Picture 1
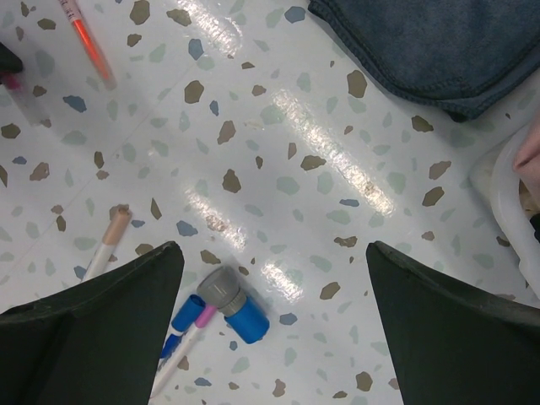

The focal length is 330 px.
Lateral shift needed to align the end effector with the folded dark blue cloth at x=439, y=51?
0.124 meters right.
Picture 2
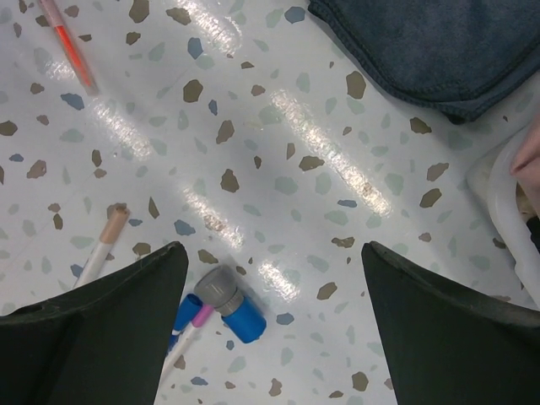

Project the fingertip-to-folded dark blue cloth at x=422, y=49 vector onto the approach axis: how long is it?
About 0.168 meters.
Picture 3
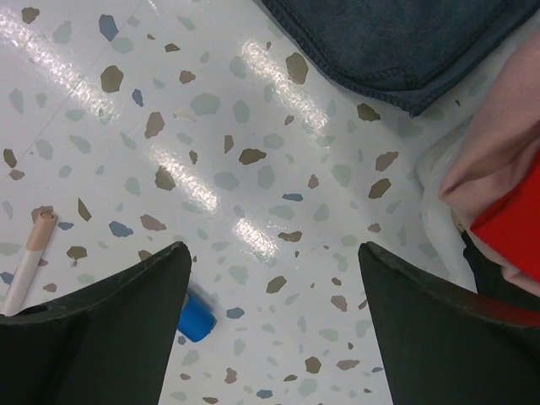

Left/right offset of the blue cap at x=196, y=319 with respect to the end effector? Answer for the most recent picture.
0.064 meters left.
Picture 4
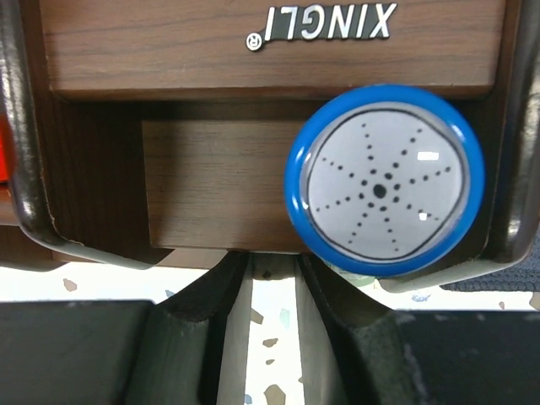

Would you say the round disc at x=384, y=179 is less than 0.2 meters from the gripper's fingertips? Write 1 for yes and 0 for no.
1
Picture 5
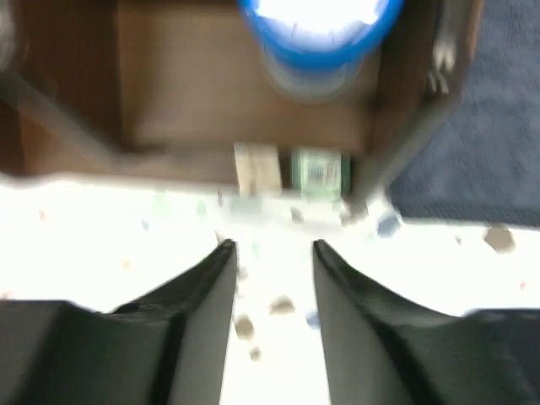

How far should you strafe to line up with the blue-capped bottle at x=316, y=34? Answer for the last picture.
0.008 meters right.
